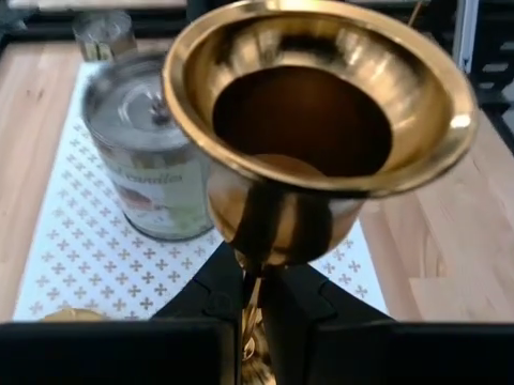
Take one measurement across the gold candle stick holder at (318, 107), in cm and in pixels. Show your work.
Actual size ≈ 5.2 cm
Edges: (181, 33), (356, 216)
Apparent size = √((356 - 181)² + (216 - 33)²) = 253 px
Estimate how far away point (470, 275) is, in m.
0.356
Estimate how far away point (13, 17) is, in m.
0.591
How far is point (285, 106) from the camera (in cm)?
8.8
